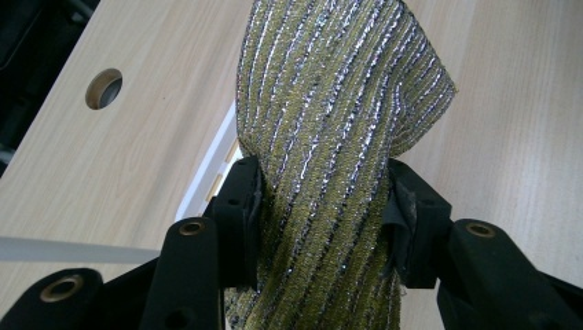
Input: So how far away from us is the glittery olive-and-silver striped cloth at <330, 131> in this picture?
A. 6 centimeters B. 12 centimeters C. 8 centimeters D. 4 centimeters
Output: C
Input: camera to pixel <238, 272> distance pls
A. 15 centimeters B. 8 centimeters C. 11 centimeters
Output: B
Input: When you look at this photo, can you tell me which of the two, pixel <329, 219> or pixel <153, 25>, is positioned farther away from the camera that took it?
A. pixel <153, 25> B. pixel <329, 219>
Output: A
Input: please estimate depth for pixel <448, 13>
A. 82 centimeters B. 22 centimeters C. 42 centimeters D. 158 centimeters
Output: B
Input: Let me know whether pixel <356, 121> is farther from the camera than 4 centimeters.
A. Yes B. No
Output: A
